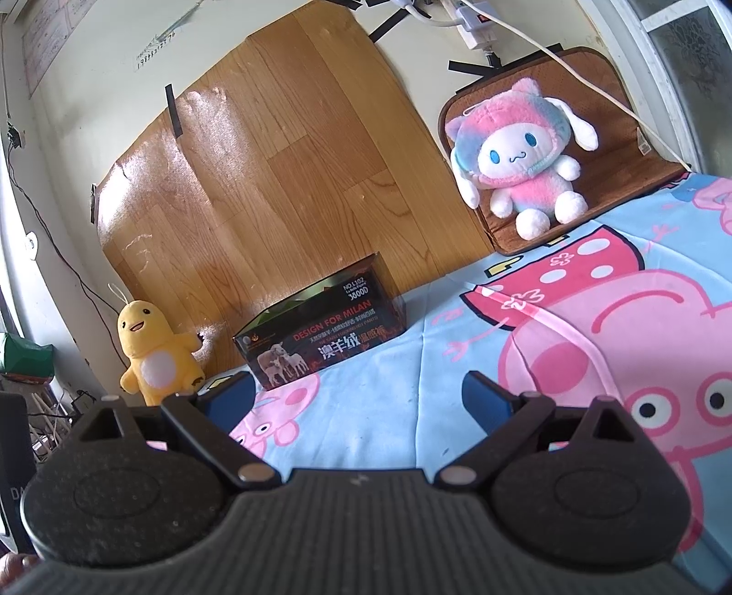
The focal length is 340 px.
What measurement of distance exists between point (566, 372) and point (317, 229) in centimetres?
47.7

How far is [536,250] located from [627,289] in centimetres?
18.2

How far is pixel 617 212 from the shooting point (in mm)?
321

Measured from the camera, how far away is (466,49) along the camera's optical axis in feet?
1.407

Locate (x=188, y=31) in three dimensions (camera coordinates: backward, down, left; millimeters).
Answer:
(-477, -534, 341)

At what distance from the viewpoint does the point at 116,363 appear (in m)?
0.726

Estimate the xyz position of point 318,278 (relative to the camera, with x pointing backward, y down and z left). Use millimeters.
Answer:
(-613, -27, 69)

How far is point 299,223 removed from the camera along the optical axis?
58.4cm

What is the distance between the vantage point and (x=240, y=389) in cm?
11.8

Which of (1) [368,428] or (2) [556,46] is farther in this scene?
(2) [556,46]

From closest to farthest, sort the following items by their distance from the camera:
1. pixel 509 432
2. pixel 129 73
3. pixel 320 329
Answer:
pixel 509 432 → pixel 320 329 → pixel 129 73

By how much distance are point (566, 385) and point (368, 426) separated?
0.145m

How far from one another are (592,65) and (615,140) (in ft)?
0.453

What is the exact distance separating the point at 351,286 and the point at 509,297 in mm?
164

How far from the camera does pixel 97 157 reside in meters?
0.600

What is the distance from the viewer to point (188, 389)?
0.583 metres

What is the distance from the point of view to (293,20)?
0.449 m

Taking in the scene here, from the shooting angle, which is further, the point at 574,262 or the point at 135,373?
the point at 135,373

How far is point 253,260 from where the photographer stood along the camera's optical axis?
24.57 inches

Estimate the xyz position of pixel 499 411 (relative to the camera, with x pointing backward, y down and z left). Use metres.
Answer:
(-0.096, 0.037, -0.045)

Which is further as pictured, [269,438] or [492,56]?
[492,56]

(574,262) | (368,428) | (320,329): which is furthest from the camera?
(320,329)

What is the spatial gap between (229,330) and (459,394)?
0.558m
